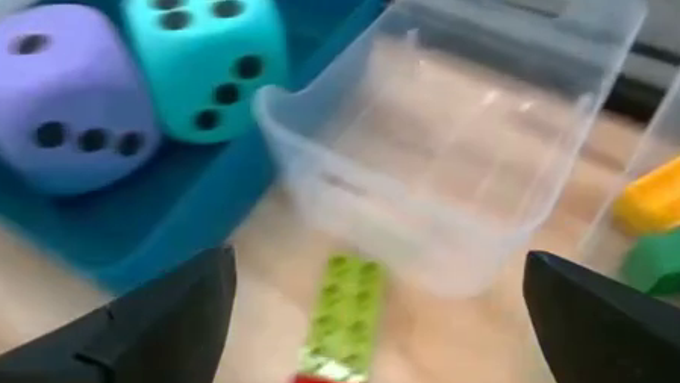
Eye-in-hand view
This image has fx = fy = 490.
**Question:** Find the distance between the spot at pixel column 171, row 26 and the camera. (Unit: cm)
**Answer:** About 26.0 cm from the camera.

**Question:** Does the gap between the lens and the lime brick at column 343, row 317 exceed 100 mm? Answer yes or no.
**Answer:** yes

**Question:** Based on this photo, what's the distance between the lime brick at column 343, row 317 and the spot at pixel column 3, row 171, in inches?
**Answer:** Around 9.3 in.

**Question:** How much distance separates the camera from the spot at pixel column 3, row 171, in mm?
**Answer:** 309 mm.

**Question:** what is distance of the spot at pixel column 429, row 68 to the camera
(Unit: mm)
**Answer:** Close to 359 mm.

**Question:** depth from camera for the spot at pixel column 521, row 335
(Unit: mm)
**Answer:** Its depth is about 246 mm.

